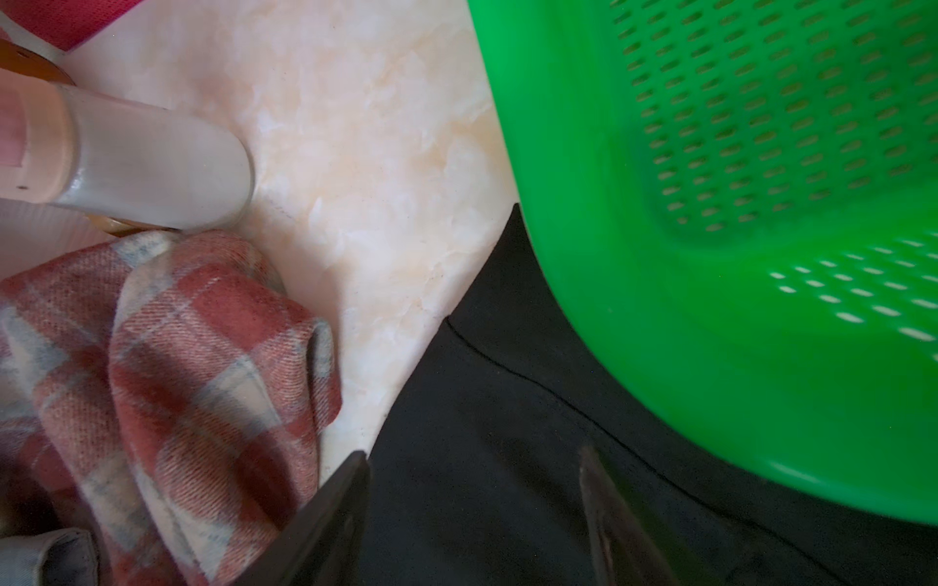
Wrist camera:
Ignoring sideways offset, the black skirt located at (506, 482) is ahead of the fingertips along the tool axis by 4.8 centimeters.
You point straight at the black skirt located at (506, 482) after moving 1.9 centimeters right and 7.5 centimeters down.
